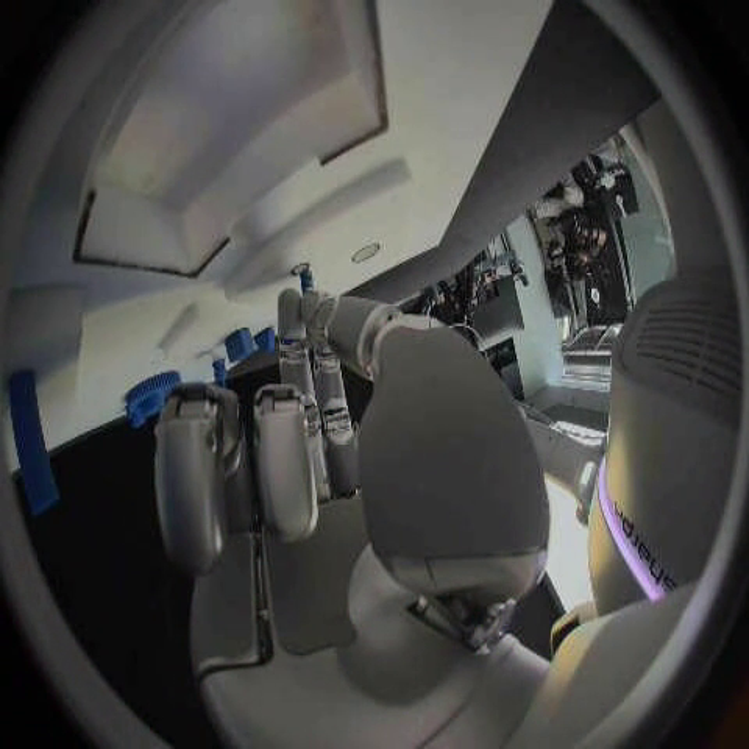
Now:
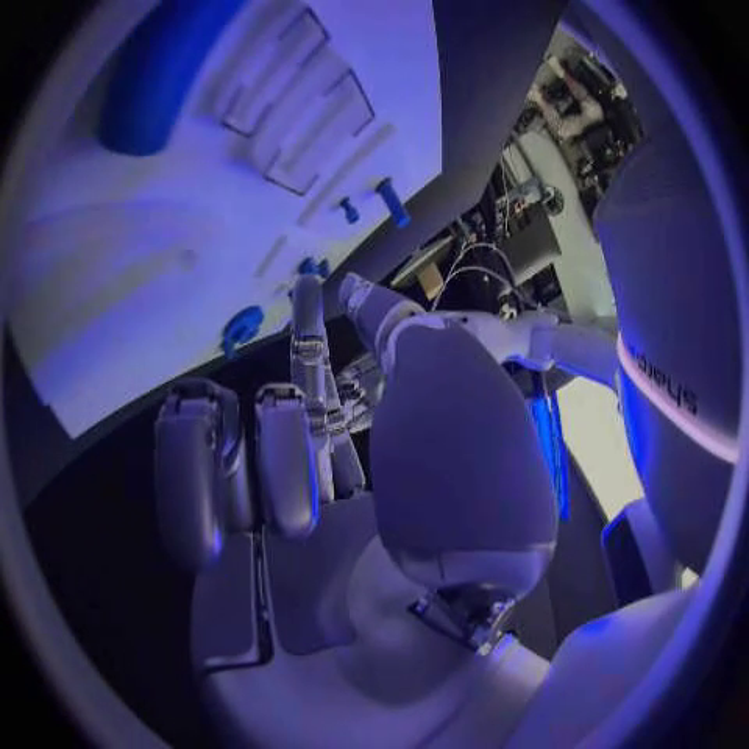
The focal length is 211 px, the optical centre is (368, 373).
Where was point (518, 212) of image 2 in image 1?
[488, 283]
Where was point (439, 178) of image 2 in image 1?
[433, 250]
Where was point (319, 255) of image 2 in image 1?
[260, 322]
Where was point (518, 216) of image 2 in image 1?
[488, 286]
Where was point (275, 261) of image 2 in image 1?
[190, 331]
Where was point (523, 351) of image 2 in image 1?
hidden
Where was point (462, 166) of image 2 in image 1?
[461, 240]
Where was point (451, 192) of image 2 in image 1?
[438, 263]
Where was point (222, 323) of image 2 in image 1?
[125, 389]
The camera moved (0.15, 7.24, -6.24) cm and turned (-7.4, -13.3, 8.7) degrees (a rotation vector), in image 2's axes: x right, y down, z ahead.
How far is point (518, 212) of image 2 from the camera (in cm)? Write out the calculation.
Same point in image 1: (488, 283)
Lens distortion: too large to triangulate
Depth by eye ≈ 114.3 cm
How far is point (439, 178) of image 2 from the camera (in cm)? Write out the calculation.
Same point in image 1: (433, 250)
Lens distortion: too large to triangulate
Depth by eye ≈ 26.1 cm
